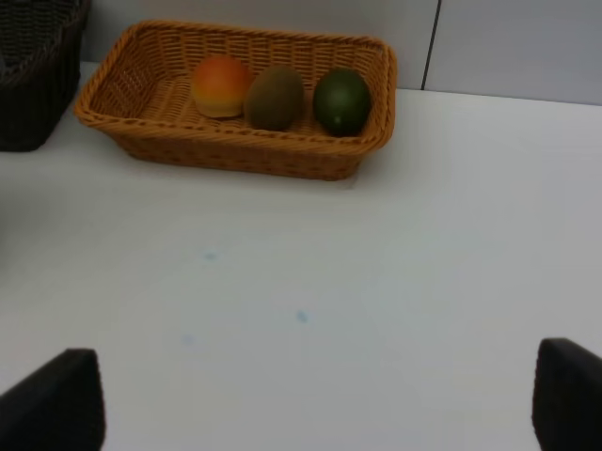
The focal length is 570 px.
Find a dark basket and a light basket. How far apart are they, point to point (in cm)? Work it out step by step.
Dark basket: pixel (34, 85), depth ≈ 54.6 cm
Light basket: pixel (234, 155), depth ≈ 55.0 cm
Gap across the image ≈ 19.9 cm
Depth gap = 55.0 − 54.6 = 0.4 cm
Total distance = √(gap across the image² + depth gap²) = √(19.9² + 0.4²) = 19.9 cm
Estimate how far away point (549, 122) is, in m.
0.653
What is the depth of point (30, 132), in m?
0.577
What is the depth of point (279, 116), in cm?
59.2
